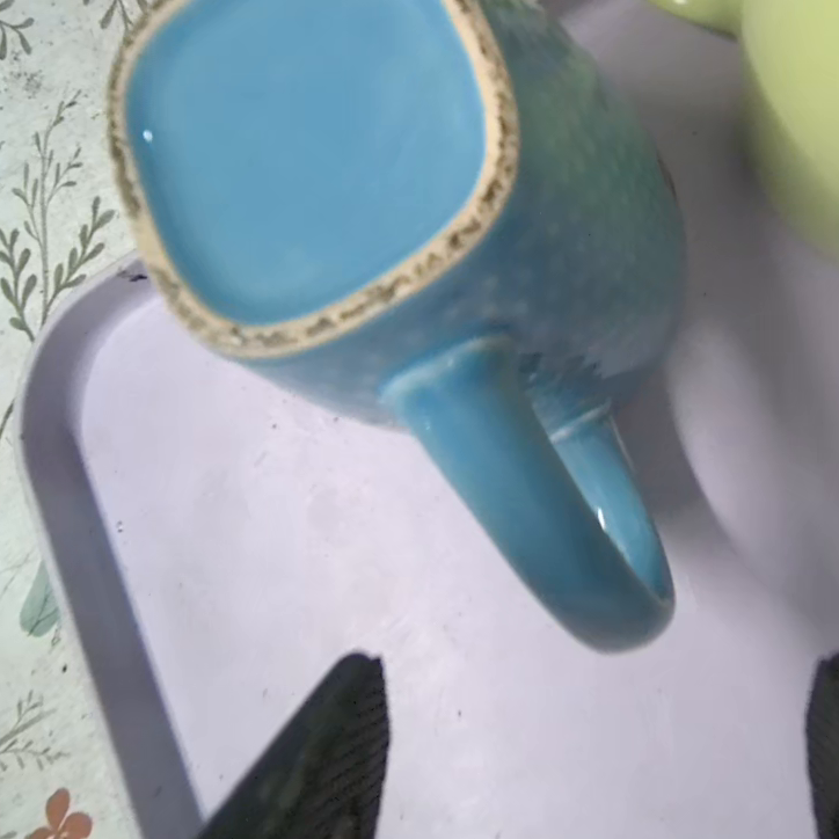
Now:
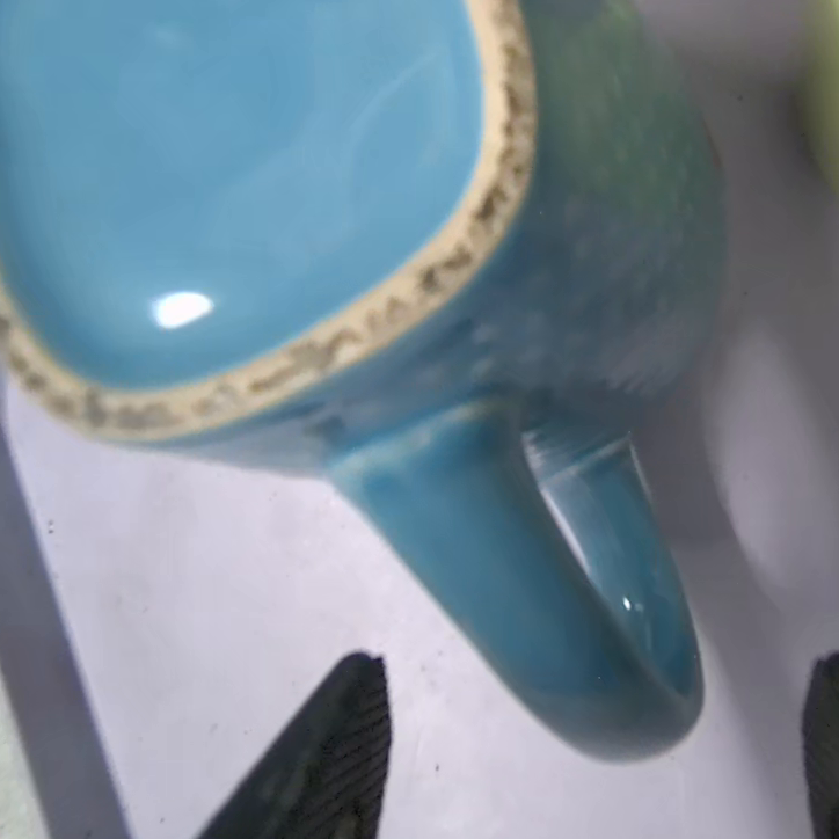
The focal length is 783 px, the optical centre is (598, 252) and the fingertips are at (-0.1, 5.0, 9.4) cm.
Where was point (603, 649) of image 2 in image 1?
[593, 549]
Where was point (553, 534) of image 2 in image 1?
[548, 449]
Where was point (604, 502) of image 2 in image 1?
[590, 458]
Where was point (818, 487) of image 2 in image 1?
[772, 456]
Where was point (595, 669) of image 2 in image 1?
[588, 567]
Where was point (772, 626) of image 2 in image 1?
[741, 577]
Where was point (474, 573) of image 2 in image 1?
[491, 472]
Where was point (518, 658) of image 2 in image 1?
[528, 553]
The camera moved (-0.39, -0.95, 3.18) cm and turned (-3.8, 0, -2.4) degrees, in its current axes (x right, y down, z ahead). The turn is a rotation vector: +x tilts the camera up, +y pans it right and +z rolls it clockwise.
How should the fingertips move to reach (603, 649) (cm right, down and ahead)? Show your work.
In image 1: (593, 549)
Lens distortion: small
Corrected for the turn = (593, 549) rotated by (3.8, 0, 2.4) degrees = (582, 491)
Parallax in y = 491 − 649 = -158 px
Pixels from centre = 491 − 252 = 239 px
Depth = (focal length × move down − pixels from centre × move ahead) ÷ parallax = (783 × (-0.95) − 239 × 3.18) ÷ (-158) = (-743.85 − 760.02) ÷ (-158) = -1503.87 ÷ (-158) = 9.5 cm
Right of the camera ≈ 0.1 cm
Down from the camera ≈ 4.5 cm
From the fingertips = (right, down, depth) − fingertips = (0.1, 4.5, 9.5) − (-0.1, 5.0, 9.4) = (0.2, -0.5, 0.1) cm
Is that point where the fingertips would close? yes
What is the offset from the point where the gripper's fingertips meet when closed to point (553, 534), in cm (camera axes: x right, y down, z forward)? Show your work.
In image 1: (548, 449)
Lens distortion: small
Corrected for the turn = (548, 449) rotated by (3.8, 0, 2.4) degrees = (542, 392)
Parallax in y = 392 − 534 = -142 px
Pixels from centre = 392 − 252 = 140 px
Depth = (focal length × move down − pixels from centre × move ahead) ÷ parallax = (783 × (-0.95) − 140 × 3.18) ÷ (-142) = (-743.85 − 445.2) ÷ (-142) = -1189.05 ÷ (-142) = 8.4 cm
Right of the camera ≈ -0.5 cm
Down from the camera ≈ 2.8 cm
From the fingertips = (right, down, depth) − fingertips = (-0.5, 2.8, 8.4) − (-0.1, 5.0, 9.4) = (-0.4, -2.2, -1.0) cm
Is that point where the fingertips would close? no
